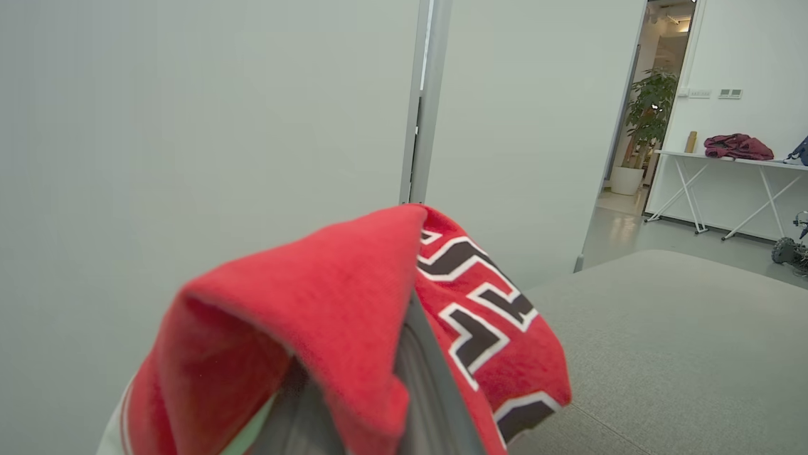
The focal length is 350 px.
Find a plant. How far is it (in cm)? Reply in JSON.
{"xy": [656, 88], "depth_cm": 378.1}
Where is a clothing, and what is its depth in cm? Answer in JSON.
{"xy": [737, 145], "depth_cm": 284.6}
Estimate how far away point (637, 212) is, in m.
3.907
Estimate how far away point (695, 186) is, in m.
3.282
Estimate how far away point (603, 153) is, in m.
1.275
